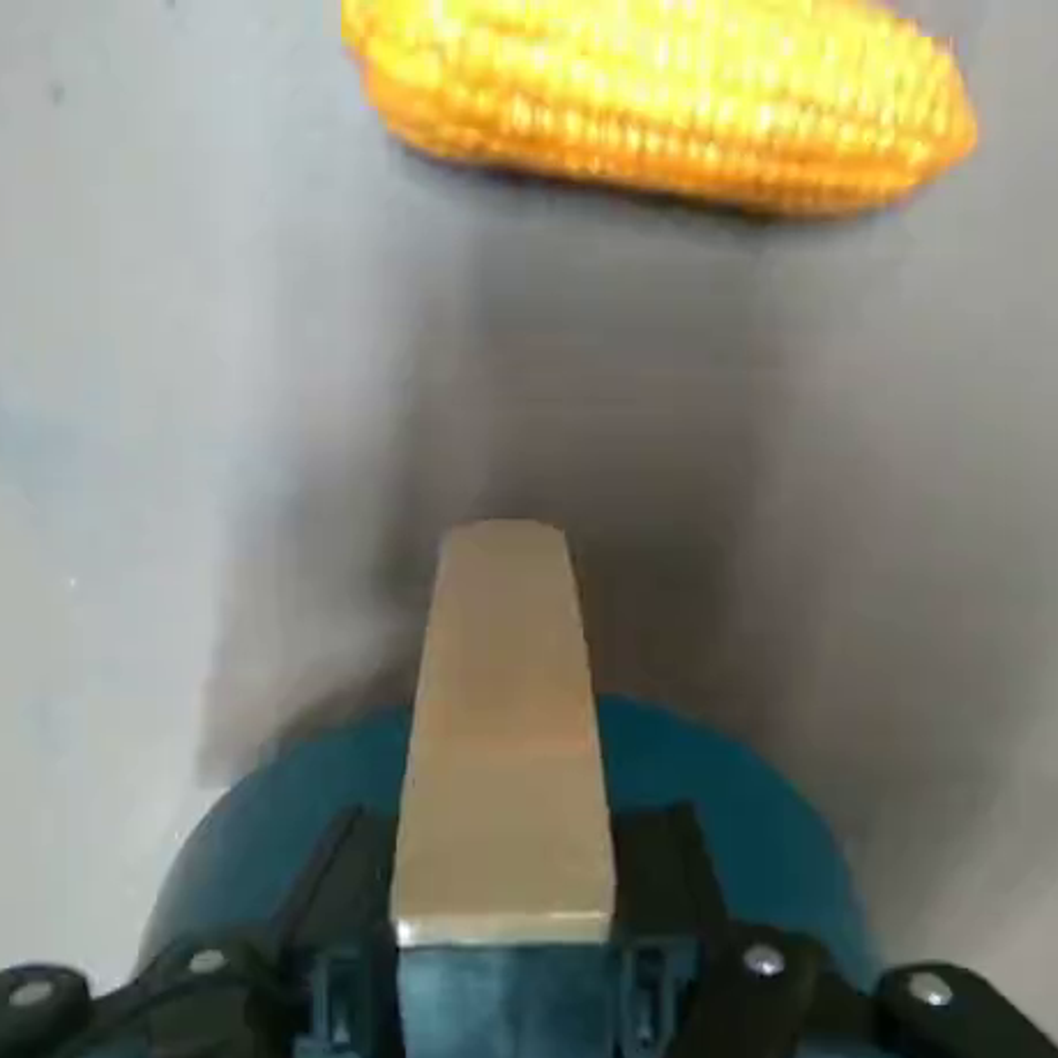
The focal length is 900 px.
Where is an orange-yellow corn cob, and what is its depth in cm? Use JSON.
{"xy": [655, 97], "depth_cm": 17.1}
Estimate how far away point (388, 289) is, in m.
0.22
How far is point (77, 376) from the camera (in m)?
0.23
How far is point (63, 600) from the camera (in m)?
0.25
